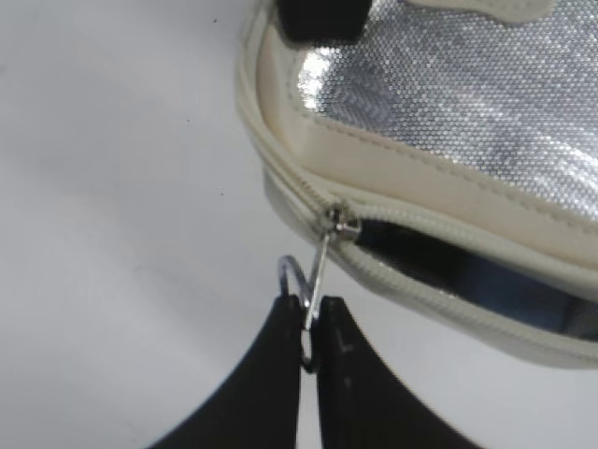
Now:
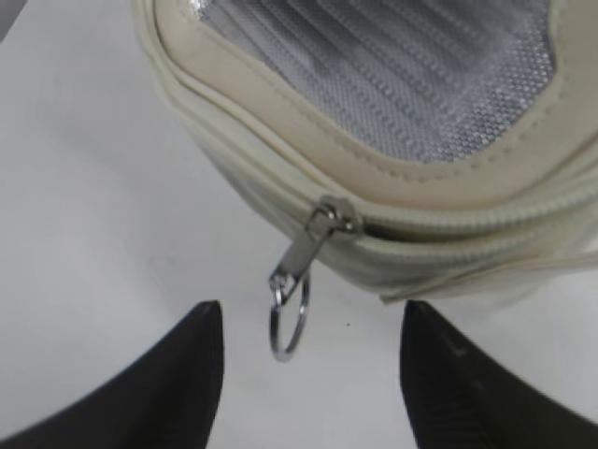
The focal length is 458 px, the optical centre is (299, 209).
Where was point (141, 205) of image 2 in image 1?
[121, 209]
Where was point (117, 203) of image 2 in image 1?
[93, 207]
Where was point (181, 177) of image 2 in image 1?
[163, 179]
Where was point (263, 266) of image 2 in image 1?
[261, 267]
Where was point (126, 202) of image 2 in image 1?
[103, 206]
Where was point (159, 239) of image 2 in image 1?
[146, 245]
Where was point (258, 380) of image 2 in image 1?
hidden
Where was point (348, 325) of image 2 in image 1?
hidden
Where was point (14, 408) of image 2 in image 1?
[5, 423]
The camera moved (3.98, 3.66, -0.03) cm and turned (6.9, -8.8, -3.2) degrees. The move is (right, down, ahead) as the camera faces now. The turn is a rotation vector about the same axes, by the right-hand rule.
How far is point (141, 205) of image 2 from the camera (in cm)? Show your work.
In image 1: (121, 209)
Lens distortion: small
Without the rotation = (121, 209) rotated by (-6.9, 8.8, 3.2) degrees = (196, 256)
Parallax in x = 196 − 141 = 55 px
Pixels from centre = 196 − 299 = -103 px
Depth = (focal length × move right − pixels from centre × move ahead) ÷ parallax = (458 × 3.98 − (-103) × (-0.03)) ÷ 55 = (1822.84 − 3.09) ÷ 55 = 1819.75 ÷ 55 = 33.1 cm
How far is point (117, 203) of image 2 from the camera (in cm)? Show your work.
In image 1: (93, 207)
Lens distortion: small
Without the rotation = (93, 207) rotated by (-6.9, 8.8, 3.2) degrees = (171, 252)
Parallax in x = 171 − 117 = 54 px
Pixels from centre = 171 − 299 = -128 px
Depth = (focal length × move right − pixels from centre × move ahead) ÷ parallax = (458 × 3.98 − (-128) × (-0.03)) ÷ 54 = (1822.84 − 3.84) ÷ 54 = 1819 ÷ 54 = 33.7 cm
